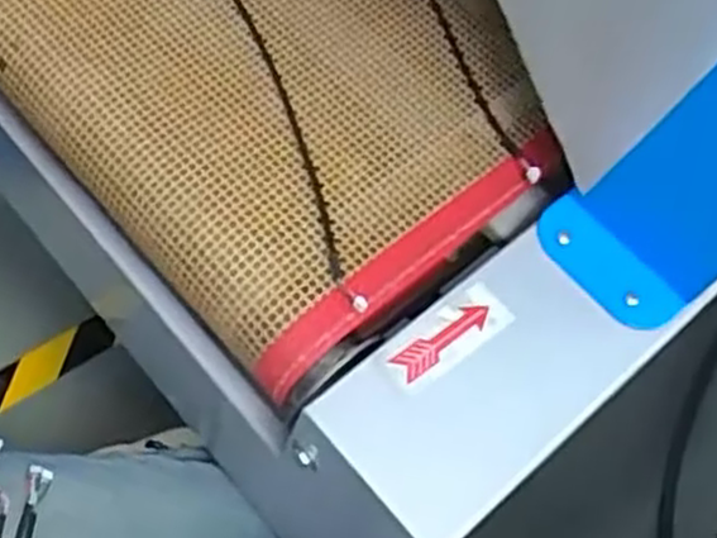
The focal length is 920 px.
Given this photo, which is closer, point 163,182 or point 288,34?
point 163,182

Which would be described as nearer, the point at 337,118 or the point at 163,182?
the point at 163,182

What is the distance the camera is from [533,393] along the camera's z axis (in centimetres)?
44.3

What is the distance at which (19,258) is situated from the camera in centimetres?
101.2

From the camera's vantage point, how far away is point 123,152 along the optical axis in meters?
0.481

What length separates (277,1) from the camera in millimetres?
564

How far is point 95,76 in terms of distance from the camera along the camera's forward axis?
503 millimetres

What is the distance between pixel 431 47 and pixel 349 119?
0.077 m

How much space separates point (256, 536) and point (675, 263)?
0.284 meters

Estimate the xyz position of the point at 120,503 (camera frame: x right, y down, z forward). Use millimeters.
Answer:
(-137, 135, 524)

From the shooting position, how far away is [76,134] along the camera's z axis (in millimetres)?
489

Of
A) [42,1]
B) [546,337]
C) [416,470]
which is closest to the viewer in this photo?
[416,470]

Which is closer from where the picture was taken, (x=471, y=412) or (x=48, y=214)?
(x=471, y=412)

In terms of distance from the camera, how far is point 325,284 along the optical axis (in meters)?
0.458

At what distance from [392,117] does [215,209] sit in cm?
12.4

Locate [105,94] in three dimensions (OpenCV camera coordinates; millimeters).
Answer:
(-141, -97, 498)

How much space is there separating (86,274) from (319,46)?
0.206 meters

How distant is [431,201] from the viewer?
1.657 ft

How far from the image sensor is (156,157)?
19.03 inches

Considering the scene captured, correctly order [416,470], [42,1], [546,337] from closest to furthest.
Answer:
[416,470] < [546,337] < [42,1]

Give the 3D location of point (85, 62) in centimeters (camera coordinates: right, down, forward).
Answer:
(-15.5, -11.8, 50.6)

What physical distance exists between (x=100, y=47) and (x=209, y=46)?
0.207 feet

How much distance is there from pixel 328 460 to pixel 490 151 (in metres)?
0.202
